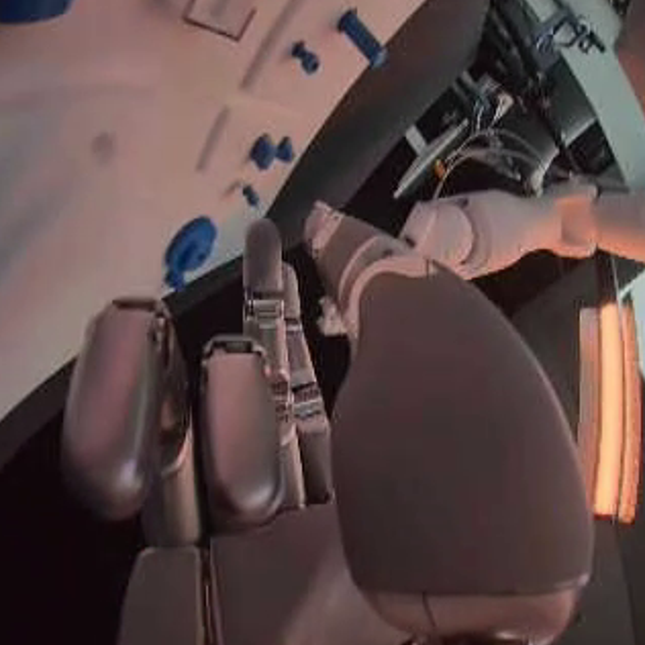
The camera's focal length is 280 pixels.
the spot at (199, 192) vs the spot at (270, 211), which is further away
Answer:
spot at (270, 211)
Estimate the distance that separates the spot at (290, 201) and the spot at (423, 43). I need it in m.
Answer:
0.284
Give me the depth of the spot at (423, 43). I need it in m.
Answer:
0.296
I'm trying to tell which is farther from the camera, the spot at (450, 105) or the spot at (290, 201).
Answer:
spot at (450, 105)
